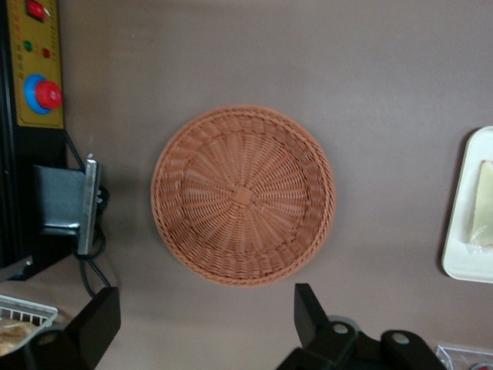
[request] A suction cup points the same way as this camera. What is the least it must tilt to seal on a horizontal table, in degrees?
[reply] 9
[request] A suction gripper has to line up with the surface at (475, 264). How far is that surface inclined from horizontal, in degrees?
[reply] 2
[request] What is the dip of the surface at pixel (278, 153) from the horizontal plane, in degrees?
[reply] 2
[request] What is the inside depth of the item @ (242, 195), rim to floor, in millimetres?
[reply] 47
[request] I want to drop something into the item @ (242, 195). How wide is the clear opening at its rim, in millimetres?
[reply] 276
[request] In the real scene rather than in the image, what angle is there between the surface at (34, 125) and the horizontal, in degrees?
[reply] 87
